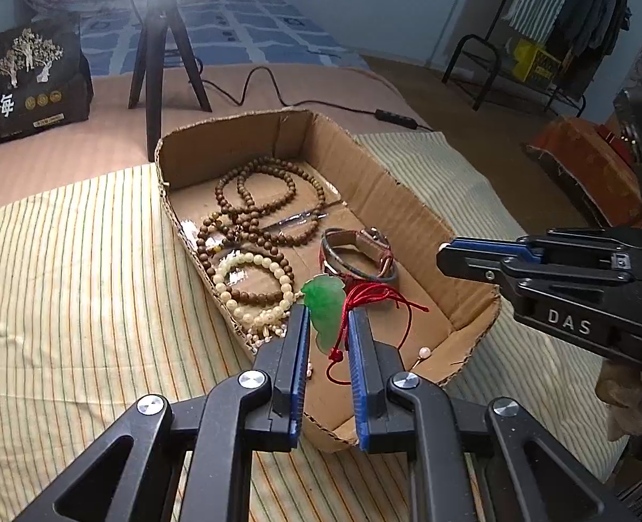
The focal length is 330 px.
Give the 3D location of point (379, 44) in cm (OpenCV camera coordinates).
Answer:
(34.3, -125.3, 160.3)

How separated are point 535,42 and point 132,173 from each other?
7.340 ft

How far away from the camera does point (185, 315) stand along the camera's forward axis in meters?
0.221

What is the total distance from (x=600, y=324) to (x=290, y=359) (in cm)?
10.9

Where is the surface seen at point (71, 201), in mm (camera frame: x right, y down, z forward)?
(-239, -50, 245)

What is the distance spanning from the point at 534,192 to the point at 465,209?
110.1cm

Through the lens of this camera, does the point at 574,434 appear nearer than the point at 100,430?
No

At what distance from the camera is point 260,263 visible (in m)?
0.254

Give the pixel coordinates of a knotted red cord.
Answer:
(362, 291)

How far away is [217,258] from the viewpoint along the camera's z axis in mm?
248

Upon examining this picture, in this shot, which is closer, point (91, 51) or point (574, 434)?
point (574, 434)

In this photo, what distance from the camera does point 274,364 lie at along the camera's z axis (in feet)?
0.292

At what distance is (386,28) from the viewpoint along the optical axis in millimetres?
1518

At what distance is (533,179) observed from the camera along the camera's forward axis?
1240mm

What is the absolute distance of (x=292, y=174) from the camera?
32.6 cm

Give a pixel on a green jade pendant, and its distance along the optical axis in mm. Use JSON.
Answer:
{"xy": [323, 310], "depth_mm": 121}

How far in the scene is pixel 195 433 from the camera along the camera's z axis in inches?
2.67

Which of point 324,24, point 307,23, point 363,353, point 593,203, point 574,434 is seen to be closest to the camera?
point 363,353

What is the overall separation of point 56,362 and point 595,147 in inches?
69.85
